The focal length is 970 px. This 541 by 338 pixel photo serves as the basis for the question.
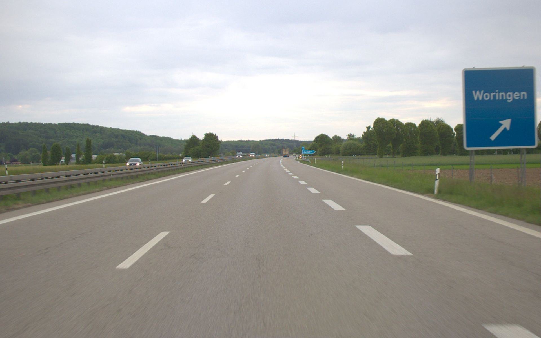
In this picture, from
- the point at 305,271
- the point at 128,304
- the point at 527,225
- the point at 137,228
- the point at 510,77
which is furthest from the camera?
the point at 510,77

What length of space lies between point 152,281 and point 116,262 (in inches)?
83.7

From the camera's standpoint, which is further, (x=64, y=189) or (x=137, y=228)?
(x=64, y=189)

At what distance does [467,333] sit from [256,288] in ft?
10.9

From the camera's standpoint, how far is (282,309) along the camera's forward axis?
31.3ft

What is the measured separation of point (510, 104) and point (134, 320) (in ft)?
98.9

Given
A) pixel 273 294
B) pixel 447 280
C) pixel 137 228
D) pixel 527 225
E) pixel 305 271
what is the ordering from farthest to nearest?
pixel 527 225 > pixel 137 228 > pixel 305 271 > pixel 447 280 > pixel 273 294

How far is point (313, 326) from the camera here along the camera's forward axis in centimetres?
866

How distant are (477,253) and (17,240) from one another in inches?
320

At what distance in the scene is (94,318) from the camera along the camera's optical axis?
8976 mm

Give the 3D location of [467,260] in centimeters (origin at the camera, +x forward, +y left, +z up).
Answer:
(1392, -287, -137)

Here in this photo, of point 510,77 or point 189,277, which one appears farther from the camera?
point 510,77

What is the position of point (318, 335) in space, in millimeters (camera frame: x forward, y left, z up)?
(8200, -424, -1435)

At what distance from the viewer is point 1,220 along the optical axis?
22.3m

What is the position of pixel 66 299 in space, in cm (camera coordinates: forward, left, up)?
(1018, 213, -140)

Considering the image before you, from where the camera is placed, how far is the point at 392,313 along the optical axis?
367 inches

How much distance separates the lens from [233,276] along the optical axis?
39.8 ft

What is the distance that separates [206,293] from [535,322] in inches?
142

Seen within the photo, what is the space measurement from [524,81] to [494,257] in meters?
23.7

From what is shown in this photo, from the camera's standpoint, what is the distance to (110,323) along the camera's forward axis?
874 centimetres

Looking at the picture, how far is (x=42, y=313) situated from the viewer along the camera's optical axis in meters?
9.32

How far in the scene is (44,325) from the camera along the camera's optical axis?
8.62 m

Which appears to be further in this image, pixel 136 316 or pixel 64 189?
pixel 64 189
